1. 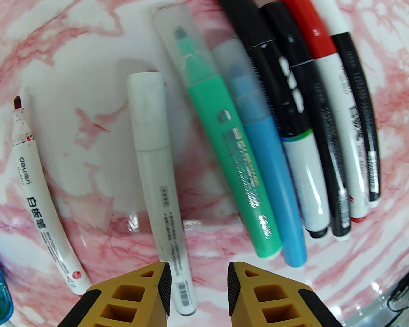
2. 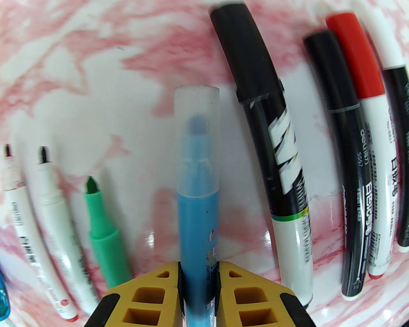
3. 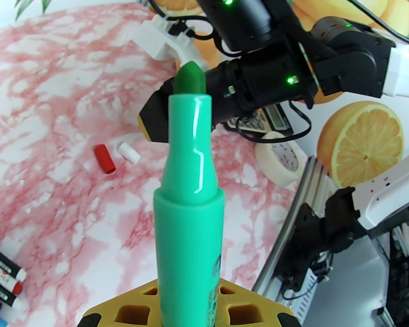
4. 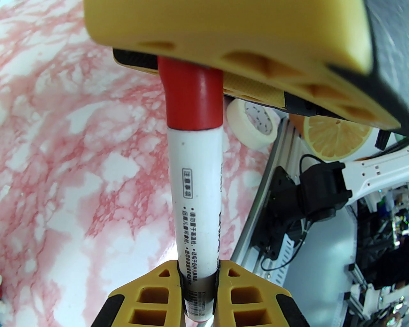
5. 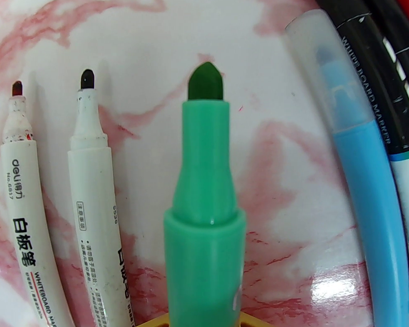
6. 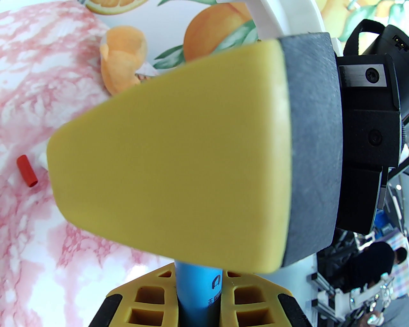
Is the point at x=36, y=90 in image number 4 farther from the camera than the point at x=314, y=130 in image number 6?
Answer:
yes
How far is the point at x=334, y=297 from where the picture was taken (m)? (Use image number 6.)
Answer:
about 0.639 m
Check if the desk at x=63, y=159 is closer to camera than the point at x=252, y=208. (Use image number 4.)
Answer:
yes
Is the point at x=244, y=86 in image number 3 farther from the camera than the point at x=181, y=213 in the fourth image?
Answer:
yes
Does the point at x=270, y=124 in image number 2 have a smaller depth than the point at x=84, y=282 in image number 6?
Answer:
yes
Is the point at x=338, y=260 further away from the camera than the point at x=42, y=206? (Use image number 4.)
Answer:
yes
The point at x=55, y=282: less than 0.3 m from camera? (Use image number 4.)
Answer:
yes
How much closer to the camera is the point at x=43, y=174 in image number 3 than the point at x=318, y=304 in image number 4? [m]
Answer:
0.125 m
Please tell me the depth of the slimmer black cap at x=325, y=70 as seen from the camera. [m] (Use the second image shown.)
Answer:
about 0.063 m
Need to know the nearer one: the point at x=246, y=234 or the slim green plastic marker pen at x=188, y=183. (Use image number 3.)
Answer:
the slim green plastic marker pen at x=188, y=183
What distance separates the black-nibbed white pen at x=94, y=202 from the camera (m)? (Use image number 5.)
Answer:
about 0.080 m
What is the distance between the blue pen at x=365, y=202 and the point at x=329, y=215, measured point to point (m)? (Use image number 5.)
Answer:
about 0.015 m
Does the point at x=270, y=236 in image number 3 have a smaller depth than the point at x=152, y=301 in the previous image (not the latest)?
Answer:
no
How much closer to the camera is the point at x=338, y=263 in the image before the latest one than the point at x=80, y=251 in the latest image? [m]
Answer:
0.124 m
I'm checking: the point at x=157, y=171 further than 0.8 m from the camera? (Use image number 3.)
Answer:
no
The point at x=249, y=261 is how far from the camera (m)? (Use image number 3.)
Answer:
about 0.348 m
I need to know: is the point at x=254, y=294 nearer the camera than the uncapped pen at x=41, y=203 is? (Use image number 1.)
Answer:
yes
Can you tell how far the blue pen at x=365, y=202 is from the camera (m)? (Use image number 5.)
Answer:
about 0.070 m
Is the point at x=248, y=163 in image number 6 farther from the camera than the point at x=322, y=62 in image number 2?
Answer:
no
